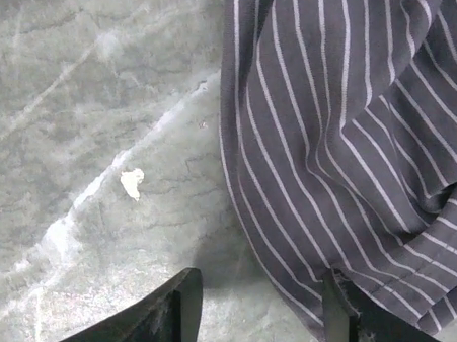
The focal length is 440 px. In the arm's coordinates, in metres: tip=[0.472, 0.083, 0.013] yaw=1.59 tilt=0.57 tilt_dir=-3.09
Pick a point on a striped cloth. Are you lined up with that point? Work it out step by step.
Striped cloth: pixel (446, 108)
Going straight down, the gripper lands at: (262, 276)
Gap right in the image: about 0.054 m
Gap up in the image: about 0.056 m
Image right, in the arm's axes = (cos(yaw), sin(yaw)) = (cos(1.59), sin(1.59)) = (-0.019, 1.000)
Image up, in the arm's axes = (-sin(yaw), cos(yaw)) = (-1.000, -0.019)
Move = gap right * image right + gap up * image up = 0.054 * (-0.019, 1.000) + 0.056 * (-1.000, -0.019) = (-0.057, 0.053) m
New position = tip + move = (0.472, 0.083) + (-0.057, 0.053) = (0.415, 0.136) m
Distance to move = sqrt((-0.057)^2 + 0.053^2) = 0.078 m
Lined up (within 0.02 m)? 0.078 >= 0.02, so no
